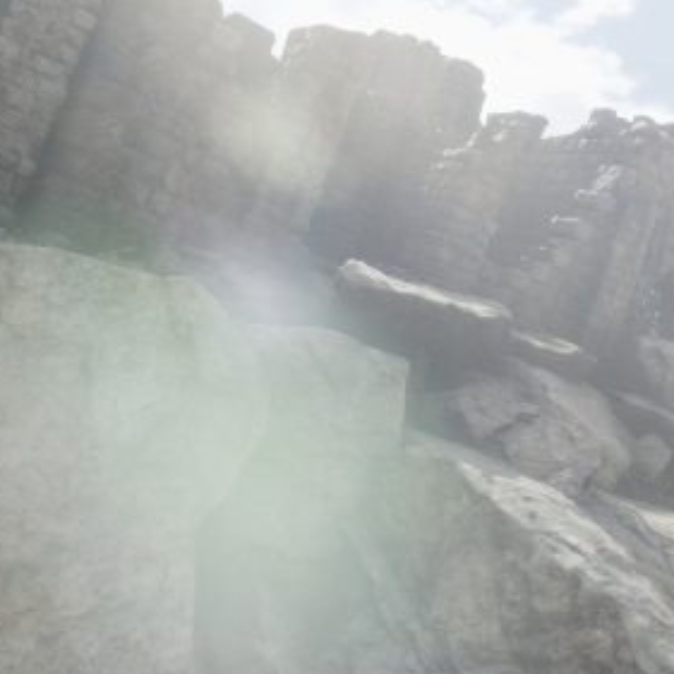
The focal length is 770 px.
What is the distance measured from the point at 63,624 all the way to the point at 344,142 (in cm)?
1611

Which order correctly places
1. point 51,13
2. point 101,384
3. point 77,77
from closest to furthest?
point 101,384, point 51,13, point 77,77

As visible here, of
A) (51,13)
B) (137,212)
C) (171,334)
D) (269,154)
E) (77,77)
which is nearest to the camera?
(171,334)

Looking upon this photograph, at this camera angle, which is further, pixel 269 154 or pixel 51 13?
pixel 269 154

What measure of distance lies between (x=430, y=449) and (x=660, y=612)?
299cm

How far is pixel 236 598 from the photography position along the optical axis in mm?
9279

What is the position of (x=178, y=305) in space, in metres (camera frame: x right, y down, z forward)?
(-1.97, -0.43, 9.35)

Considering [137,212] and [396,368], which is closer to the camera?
[396,368]

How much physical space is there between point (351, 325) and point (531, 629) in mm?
5073

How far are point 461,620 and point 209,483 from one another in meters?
3.13

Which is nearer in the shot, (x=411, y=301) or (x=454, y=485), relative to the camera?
(x=454, y=485)

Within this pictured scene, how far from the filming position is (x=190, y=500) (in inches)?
344

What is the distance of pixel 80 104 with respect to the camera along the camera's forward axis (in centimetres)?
1241

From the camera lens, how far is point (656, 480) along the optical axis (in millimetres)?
16044

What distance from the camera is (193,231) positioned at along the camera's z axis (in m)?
14.2

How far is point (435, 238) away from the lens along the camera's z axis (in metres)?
17.2

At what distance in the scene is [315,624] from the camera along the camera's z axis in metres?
9.81

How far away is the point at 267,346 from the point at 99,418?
277 centimetres

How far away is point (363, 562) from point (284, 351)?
110 inches

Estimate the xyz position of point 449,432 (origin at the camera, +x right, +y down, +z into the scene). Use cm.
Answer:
(173, 141, 1285)

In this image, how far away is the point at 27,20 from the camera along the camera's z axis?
37.2ft

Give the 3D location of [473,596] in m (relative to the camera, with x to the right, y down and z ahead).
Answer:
(1.46, 2.76, 9.30)

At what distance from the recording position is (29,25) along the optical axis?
37.4 ft
